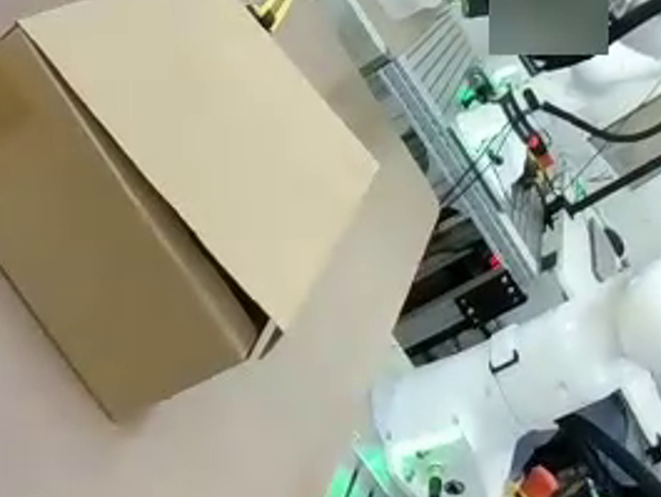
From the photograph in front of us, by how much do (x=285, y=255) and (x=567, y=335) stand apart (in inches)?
20.78

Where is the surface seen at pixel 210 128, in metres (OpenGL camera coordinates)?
(-0.061, 0.062, -0.459)

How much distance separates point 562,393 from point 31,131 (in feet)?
2.211

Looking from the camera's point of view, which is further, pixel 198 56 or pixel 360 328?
pixel 360 328

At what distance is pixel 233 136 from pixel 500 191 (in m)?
1.597

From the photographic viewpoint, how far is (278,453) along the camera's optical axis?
1.801ft

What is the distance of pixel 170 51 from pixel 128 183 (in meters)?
0.111

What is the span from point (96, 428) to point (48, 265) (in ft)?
0.272

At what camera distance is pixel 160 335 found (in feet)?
1.345

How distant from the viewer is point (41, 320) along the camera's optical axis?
1.387 ft

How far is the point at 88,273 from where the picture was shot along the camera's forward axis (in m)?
0.406

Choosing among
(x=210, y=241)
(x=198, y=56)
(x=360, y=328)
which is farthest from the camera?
(x=360, y=328)

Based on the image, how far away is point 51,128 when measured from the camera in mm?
383

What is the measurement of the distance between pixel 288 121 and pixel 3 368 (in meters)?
0.234

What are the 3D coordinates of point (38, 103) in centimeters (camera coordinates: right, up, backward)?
(-12.8, 6.4, -38.0)

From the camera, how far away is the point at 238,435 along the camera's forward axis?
52.2cm

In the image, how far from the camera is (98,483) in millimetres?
409

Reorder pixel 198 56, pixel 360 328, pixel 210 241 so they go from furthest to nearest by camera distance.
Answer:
pixel 360 328 > pixel 198 56 > pixel 210 241

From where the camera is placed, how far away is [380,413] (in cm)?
96.7

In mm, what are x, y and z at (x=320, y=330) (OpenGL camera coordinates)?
(-7, -61, -668)

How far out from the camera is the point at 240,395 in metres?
0.543

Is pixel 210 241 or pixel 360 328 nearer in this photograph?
pixel 210 241
